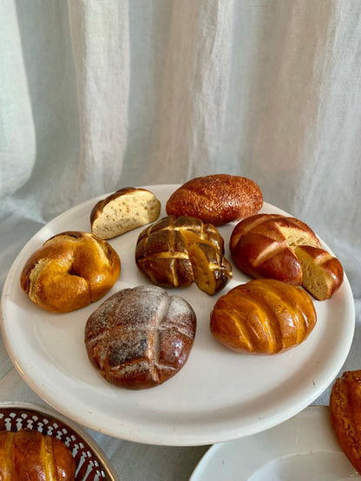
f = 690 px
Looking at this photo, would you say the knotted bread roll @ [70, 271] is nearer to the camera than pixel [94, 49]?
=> yes
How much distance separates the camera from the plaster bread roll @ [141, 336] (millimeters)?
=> about 561 millimetres
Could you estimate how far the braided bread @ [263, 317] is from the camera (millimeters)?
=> about 579 millimetres
